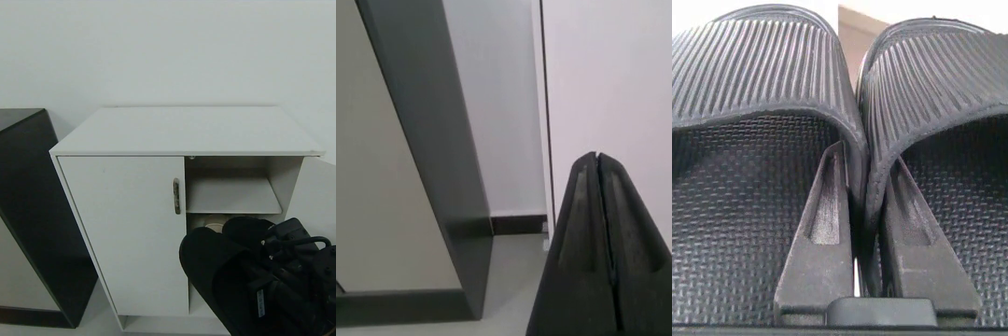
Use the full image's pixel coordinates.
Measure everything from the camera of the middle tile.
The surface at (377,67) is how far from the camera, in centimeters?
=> 43.2
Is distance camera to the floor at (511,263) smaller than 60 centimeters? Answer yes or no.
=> No.
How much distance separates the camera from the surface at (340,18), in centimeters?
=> 40.2
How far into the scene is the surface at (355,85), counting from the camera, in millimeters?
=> 448
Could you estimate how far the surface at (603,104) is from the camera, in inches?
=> 16.7
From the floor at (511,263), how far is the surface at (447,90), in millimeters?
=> 459
